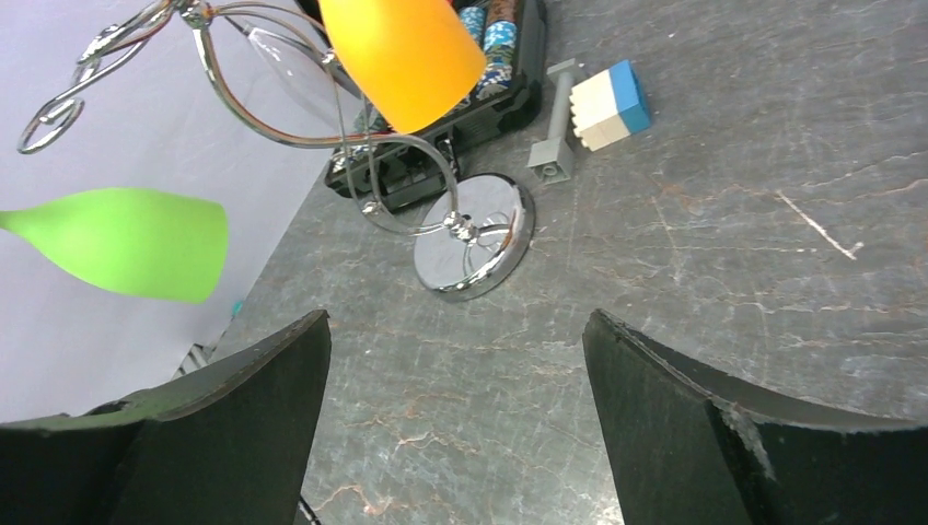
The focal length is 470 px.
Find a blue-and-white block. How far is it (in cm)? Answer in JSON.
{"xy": [607, 97], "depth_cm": 43.2}
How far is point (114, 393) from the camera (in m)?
0.77
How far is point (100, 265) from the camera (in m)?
0.31
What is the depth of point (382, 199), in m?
0.61
